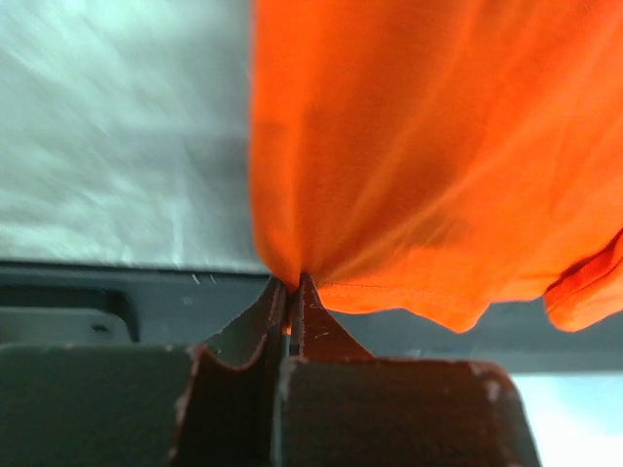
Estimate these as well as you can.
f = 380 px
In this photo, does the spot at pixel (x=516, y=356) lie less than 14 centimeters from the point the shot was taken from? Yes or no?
no
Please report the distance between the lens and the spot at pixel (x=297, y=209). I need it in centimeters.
11.6 centimeters
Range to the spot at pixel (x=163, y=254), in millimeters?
136 millimeters
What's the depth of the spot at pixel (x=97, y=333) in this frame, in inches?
6.4 inches
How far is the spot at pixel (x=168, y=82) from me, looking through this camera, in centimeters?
8.4 centimeters
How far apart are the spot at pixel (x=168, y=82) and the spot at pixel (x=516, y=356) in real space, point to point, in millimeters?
260 millimeters
